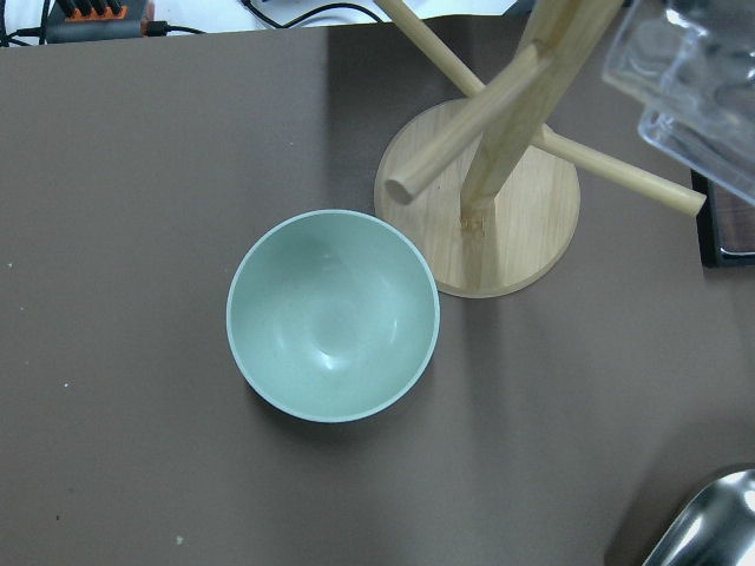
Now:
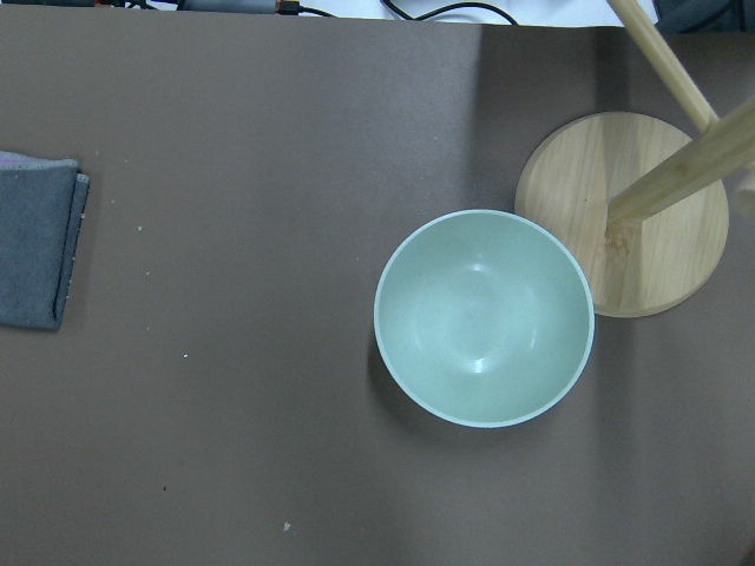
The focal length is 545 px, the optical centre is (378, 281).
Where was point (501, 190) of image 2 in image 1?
[362, 186]
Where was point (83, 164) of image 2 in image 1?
out of view
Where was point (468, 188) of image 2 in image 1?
[328, 188]
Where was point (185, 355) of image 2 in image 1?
[66, 384]
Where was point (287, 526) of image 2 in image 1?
[179, 540]
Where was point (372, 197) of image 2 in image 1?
[235, 208]
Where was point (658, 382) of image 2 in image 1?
[526, 356]
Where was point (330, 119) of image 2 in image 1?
[188, 136]
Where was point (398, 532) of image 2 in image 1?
[287, 532]
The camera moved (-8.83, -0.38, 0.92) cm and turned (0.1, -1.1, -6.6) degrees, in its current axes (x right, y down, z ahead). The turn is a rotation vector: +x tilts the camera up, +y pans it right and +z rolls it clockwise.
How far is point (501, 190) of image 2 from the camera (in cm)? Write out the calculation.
Same point in image 1: (362, 186)
Lens distortion: small
With the camera's turn undone = (362, 186) rotated by (-0.1, 1.1, 6.6) degrees = (383, 186)
Parallax in x = 383 − 501 = -118 px
Pixels from centre = 383 − 378 = 5 px
Depth = (focal length × move right − pixels from centre × move ahead) / parallax = (545 × (-8.83) − 5 × 0.92) / (-118) = (-4812.35 − 4.6) / (-118) = -4816.95 / (-118) = 40.8 cm
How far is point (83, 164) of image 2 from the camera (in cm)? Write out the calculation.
Same point in image 1: out of view, so can't triangulate
Depth ≈ 41.5 cm
